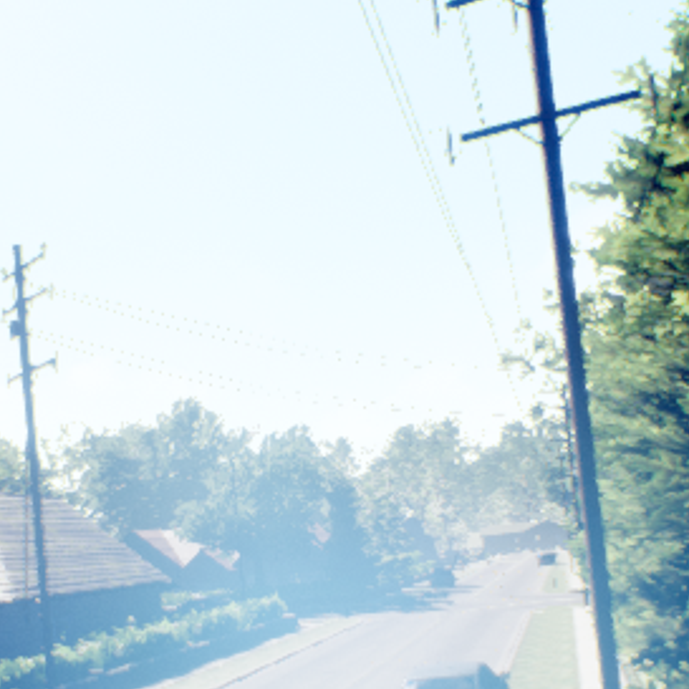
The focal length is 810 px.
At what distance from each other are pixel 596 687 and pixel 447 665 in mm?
6516

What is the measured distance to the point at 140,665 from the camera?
25.9 meters

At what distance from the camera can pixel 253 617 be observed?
38.1 m

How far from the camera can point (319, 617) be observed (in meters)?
48.6

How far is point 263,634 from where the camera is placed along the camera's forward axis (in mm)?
37266

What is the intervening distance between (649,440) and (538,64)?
17.4 feet

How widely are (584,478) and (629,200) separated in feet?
36.4

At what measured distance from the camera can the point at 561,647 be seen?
2669 centimetres

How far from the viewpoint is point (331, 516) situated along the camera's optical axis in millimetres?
61681

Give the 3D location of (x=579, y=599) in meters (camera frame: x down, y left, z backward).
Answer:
(14.92, -13.48, -45.77)

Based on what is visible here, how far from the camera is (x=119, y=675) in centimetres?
2458

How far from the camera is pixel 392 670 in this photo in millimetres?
25138

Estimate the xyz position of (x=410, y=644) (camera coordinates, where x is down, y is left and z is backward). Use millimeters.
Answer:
(12265, -2672, -31293)

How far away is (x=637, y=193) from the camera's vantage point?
62.0 feet

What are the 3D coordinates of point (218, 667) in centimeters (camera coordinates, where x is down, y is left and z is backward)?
(1217, 473, -2826)
